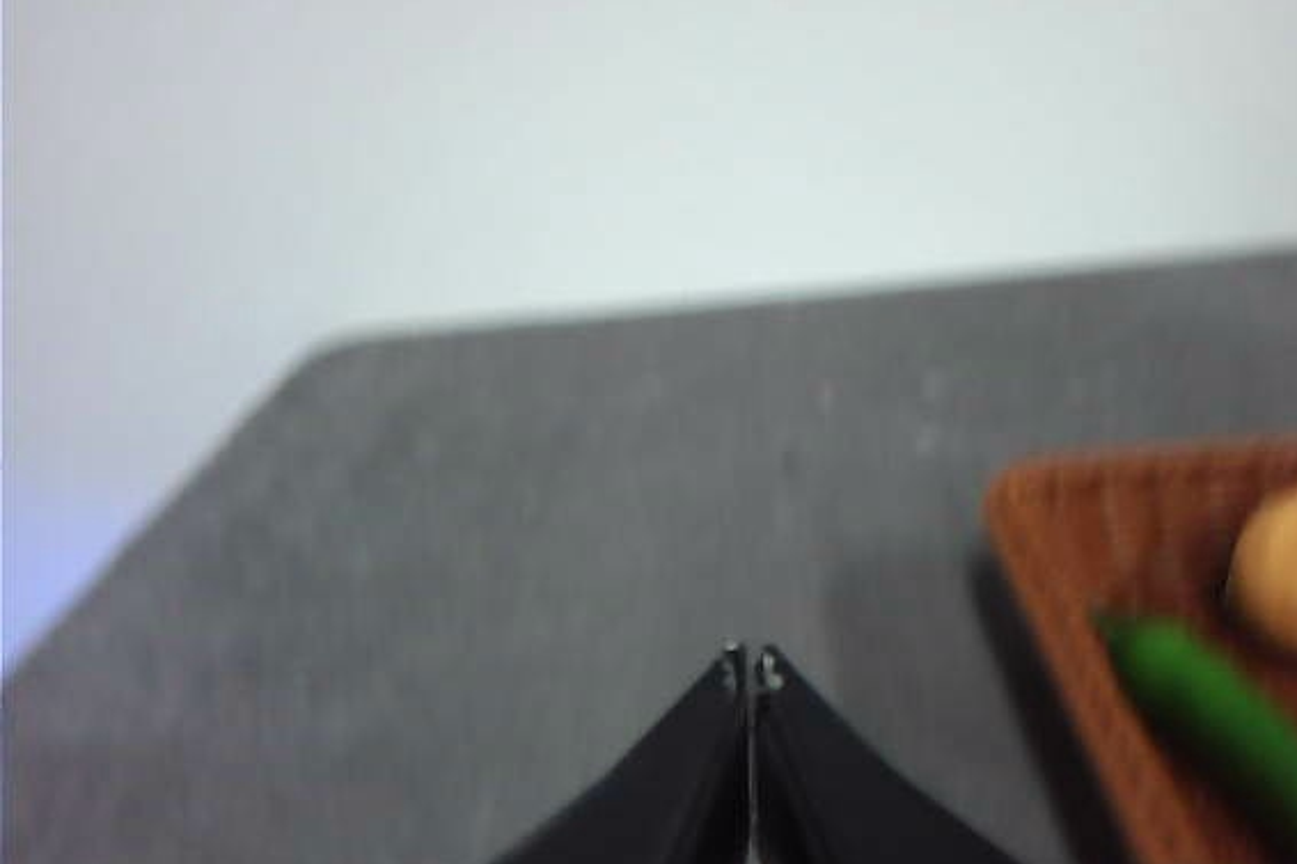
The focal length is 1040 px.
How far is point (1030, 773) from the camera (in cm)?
34.7
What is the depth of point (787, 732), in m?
0.11
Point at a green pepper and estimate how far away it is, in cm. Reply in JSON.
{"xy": [1208, 711], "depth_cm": 30.8}
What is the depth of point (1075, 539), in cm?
40.3
